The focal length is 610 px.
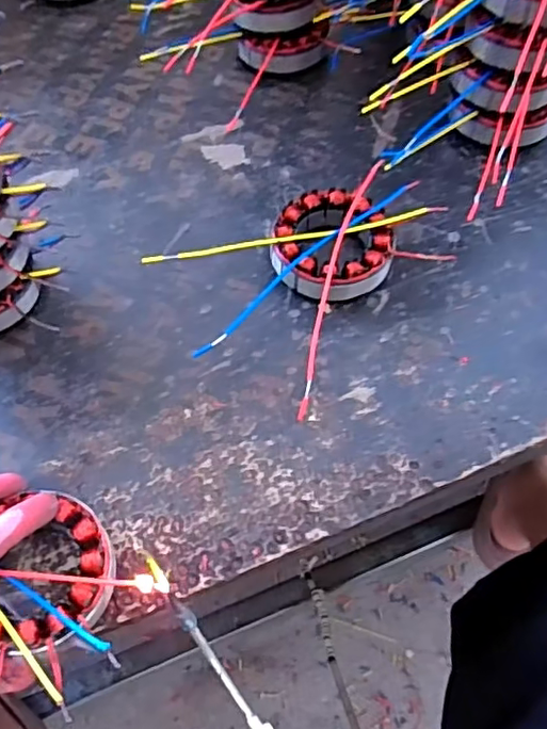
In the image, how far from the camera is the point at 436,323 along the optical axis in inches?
17.55

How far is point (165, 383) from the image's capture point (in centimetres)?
41.1

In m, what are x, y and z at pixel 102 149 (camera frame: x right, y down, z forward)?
(-0.148, -0.183, 0.527)

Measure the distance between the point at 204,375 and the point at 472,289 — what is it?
20.8 centimetres

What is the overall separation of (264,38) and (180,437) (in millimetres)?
385

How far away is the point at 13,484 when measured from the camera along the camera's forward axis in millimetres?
334

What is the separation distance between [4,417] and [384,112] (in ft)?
1.344

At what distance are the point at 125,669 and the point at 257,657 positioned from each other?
8.59 inches

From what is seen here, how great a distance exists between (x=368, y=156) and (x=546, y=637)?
397 mm

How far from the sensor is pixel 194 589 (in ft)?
1.116

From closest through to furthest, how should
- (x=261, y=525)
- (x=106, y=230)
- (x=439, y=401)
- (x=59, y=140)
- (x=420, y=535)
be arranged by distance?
(x=261, y=525) → (x=439, y=401) → (x=106, y=230) → (x=59, y=140) → (x=420, y=535)

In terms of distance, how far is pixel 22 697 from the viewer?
63.9cm

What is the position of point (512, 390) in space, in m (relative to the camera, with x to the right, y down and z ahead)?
(0.157, 0.019, 0.417)

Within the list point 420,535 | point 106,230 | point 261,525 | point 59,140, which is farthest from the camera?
point 420,535

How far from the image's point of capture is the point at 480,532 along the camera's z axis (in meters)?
0.745

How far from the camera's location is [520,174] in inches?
20.49

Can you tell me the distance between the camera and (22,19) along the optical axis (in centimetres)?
61.7

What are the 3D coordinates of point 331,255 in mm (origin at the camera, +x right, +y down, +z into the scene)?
(38, -74, 427)

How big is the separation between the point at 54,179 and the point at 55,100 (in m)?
0.105

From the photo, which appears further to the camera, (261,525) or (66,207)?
(66,207)

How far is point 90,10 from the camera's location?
63.2 cm

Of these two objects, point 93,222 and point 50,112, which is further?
point 50,112

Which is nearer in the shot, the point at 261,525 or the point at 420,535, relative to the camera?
the point at 261,525
